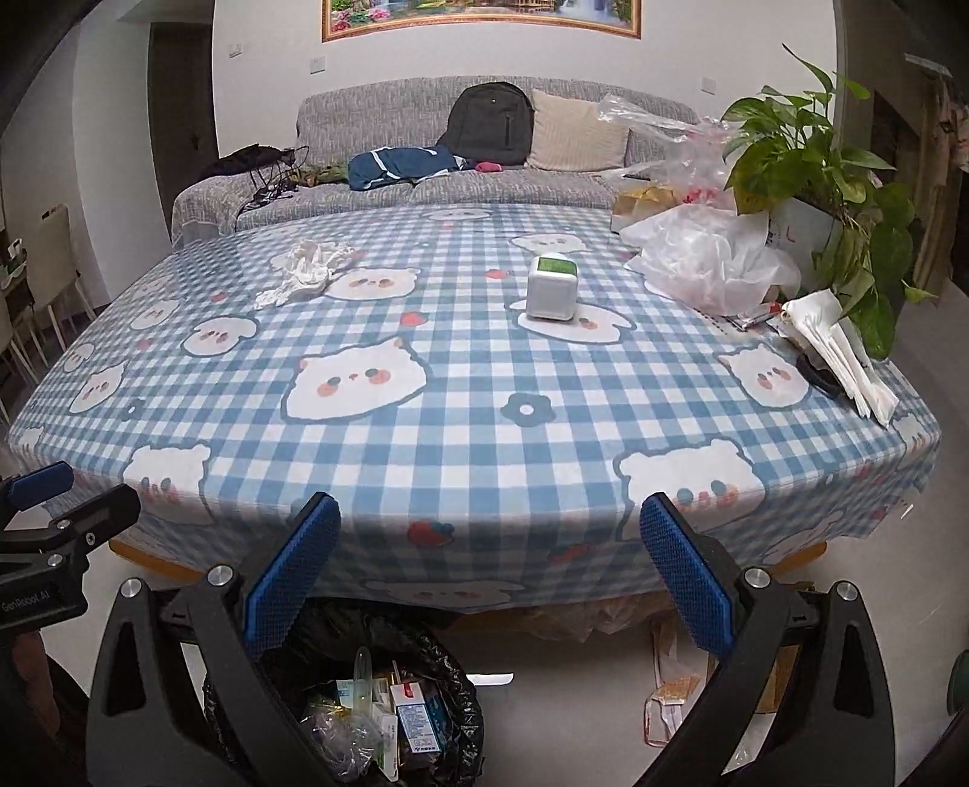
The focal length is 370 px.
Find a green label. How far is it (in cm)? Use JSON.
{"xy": [546, 263], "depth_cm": 29.6}
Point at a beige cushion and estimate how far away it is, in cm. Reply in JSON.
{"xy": [570, 140], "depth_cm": 122.8}
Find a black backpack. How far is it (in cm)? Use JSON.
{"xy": [492, 118], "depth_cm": 121.7}
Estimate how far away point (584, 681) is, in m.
0.432
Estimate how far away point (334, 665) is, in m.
0.367
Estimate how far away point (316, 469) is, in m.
0.188
